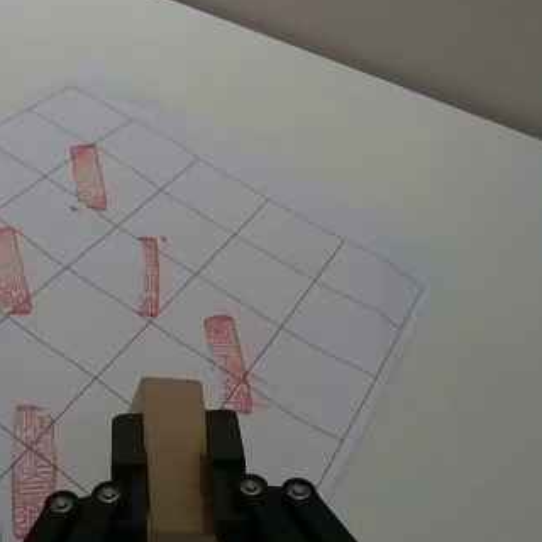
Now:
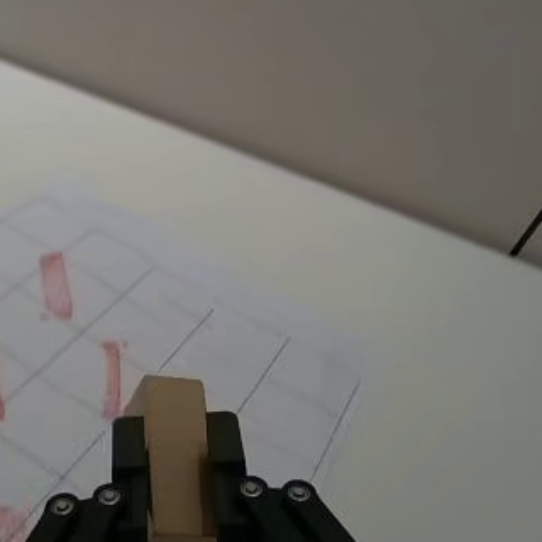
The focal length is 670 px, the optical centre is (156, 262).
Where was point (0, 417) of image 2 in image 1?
[28, 311]
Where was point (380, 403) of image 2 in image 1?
[446, 310]
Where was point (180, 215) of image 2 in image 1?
[224, 108]
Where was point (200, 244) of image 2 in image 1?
[246, 138]
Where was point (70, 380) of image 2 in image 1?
[104, 275]
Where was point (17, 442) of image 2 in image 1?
[46, 339]
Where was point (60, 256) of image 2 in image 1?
[92, 146]
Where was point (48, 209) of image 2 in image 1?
[79, 97]
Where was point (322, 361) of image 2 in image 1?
[382, 264]
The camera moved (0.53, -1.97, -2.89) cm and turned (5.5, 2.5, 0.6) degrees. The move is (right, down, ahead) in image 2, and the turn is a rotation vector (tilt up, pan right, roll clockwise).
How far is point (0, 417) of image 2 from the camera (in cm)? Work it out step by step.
Same point in image 1: (28, 311)
Lens distortion: small
With the camera's turn undone = (28, 311) rotated by (-5.5, -2.5, -0.6) degrees = (-3, 379)
Shift in y = 379 - 417 = -38 px
Pixels from centre = 379 - 262 = 117 px
Depth = (focal length * move down - pixels from centre * move ahead) / shift = (670 * (-1.97) - 117 * (-2.89)) / (-38) = (-1319.9 - (-338.13)) / (-38) = -981.77 / (-38) = 25.8 cm
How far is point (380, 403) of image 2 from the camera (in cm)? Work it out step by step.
Same point in image 1: (446, 310)
Lens distortion: small
With the camera's turn undone = (446, 310) rotated by (-5.5, -2.5, -0.6) degrees = (416, 371)
Shift in x = 416 - 380 = 36 px
Pixels from centre = 416 - 156 = 260 px
Depth = (focal length * move right - pixels from centre * move ahead) / shift = (670 * 0.53 - 260 * (-2.89)) / 36 = (355.1 - (-751.4)) / 36 = 1106.5 / 36 = 30.7 cm
